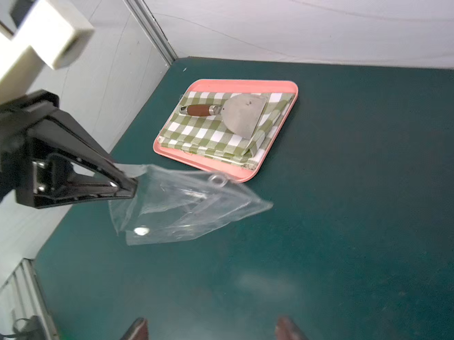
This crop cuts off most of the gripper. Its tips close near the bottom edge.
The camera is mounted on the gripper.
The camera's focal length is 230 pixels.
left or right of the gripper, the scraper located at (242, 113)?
Pretty sure it's right.
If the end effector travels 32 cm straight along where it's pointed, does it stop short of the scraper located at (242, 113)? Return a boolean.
True
